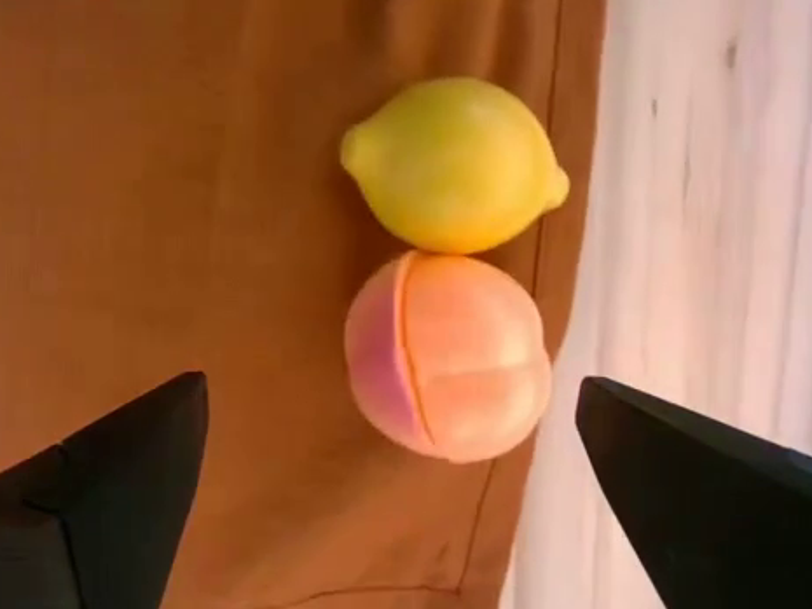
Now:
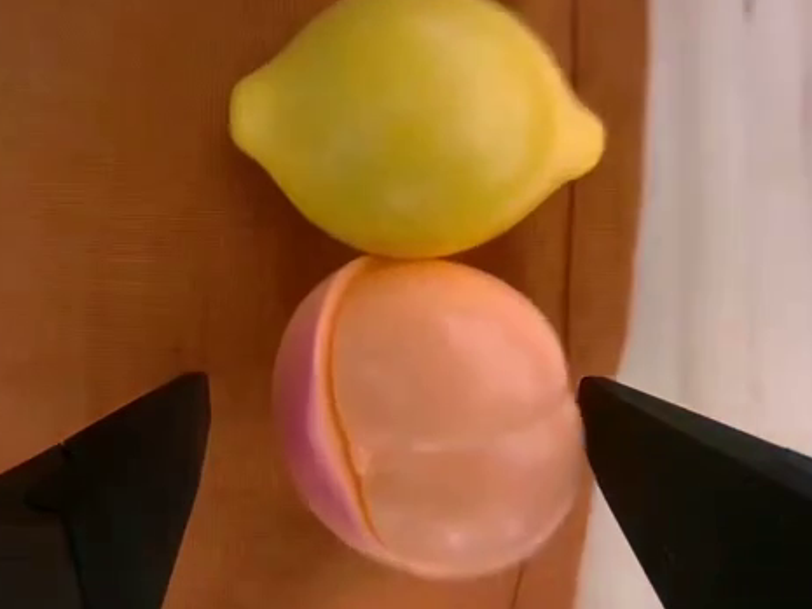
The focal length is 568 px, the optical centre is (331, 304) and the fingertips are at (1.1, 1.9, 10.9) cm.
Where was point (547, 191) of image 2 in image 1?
[535, 219]
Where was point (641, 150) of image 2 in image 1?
[586, 200]
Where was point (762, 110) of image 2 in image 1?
[660, 178]
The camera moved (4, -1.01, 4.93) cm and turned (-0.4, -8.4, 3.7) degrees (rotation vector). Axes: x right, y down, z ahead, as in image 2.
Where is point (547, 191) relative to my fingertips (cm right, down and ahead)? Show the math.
In image 1: (535, 219)
Lens distortion: small
With the camera's turn undone = (535, 219) rotated by (0.4, 8.4, -3.7) degrees = (629, 192)
Disparity in x = 629 − 547 = 82 px
Pixels from centre = 629 − 331 = 298 px
Depth = (focal length × move right − pixels from centre × move ahead) ÷ disparity = (568 × 4 − 298 × 4.93) ÷ 82 = (2272 − 1469.14) ÷ 82 = 802.86 ÷ 82 = 9.8 cm
Right of the camera = (x − centre x) × depth ÷ focal length = (547 − 331) × 9.8 ÷ 568 = 3.7 cm
Down from the camera = (y − centre y) × depth ÷ focal length = (191 − 304) × 9.8 ÷ 568 = -1.9 cm
From the fingertips = (right, down, depth) − fingertips = (3.7, -1.9, 9.8) − (1.1, 1.9, 10.9) = (2.6, -3.8, -1.1) cm
Between the fingers? no
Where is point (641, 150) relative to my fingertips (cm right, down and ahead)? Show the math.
In image 1: (586, 200)
Lens distortion: small
With the camera's turn undone = (586, 200) rotated by (0.4, 8.4, -3.7) degrees = (686, 167)
Disparity in x = 686 − 641 = 45 px
Pixels from centre = 686 − 331 = 355 px
Depth = (focal length × move right − pixels from centre × move ahead) ÷ disparity = (568 × 4 − 355 × 4.93) ÷ 45 = (2272 − 1750.15) ÷ 45 = 521.85 ÷ 45 = 11.6 cm
Right of the camera = (x − centre x) × depth ÷ focal length = (641 − 331) × 11.6 ÷ 568 = 6.3 cm
Down from the camera = (y − centre y) × depth ÷ focal length = (150 − 304) × 11.6 ÷ 568 = -3.1 cm
From the fingertips = (right, down, depth) − fingertips = (6.3, -3.1, 11.6) − (1.1, 1.9, 10.9) = (5.2, -5.0, 0.7) cm
Between the fingers? no
